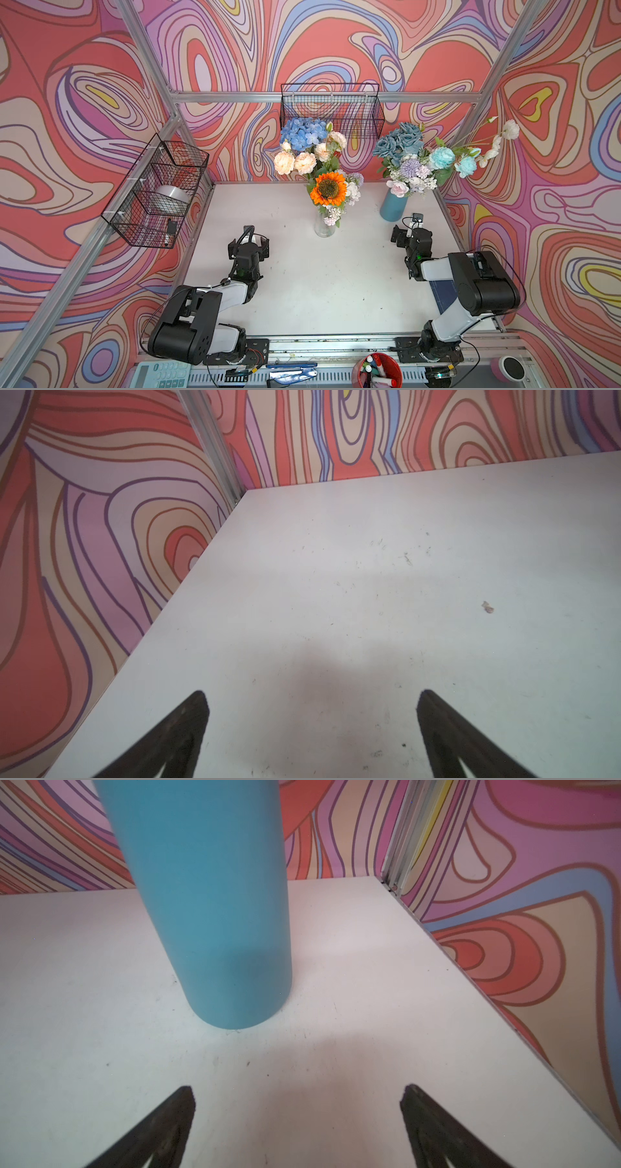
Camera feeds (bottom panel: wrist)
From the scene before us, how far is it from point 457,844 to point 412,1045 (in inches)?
11.53

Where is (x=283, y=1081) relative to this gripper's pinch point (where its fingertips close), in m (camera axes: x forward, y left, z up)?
(0.072, 0.010, -0.028)

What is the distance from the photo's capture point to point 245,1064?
0.173 metres

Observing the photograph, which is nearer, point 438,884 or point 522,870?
point 522,870

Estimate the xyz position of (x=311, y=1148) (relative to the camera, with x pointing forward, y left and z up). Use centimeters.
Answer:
(14.1, -0.9, -10.7)

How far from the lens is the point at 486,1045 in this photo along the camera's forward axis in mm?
193

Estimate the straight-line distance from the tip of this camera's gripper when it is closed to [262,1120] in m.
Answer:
0.075

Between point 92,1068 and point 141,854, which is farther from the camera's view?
point 92,1068

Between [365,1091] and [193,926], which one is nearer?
[193,926]

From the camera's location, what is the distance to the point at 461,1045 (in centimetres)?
19.3

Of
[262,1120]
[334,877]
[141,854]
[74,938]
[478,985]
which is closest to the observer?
[141,854]

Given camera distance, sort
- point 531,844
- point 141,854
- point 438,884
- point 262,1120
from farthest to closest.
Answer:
point 438,884
point 531,844
point 262,1120
point 141,854

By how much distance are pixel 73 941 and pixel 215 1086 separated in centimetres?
25.0

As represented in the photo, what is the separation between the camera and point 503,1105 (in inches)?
6.40

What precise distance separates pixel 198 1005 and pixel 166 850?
0.368 ft

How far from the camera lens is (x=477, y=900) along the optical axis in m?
0.289

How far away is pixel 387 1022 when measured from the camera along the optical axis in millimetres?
204

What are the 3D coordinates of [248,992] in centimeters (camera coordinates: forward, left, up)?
(15.6, 3.5, -1.3)

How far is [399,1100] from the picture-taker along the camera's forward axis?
162 mm

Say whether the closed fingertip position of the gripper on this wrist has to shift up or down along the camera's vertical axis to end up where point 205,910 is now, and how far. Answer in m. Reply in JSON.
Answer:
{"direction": "up", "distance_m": 0.080}

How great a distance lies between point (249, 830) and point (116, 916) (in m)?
0.292

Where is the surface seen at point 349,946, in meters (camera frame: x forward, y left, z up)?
(0.271, -0.064, 0.031)

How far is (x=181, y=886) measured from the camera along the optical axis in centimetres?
10.3

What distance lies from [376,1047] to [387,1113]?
0.046 meters

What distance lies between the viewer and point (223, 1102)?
156 mm

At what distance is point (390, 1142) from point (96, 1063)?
0.224 m

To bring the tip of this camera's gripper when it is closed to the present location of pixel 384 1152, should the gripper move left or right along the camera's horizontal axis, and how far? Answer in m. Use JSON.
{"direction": "right", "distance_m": 0.058}
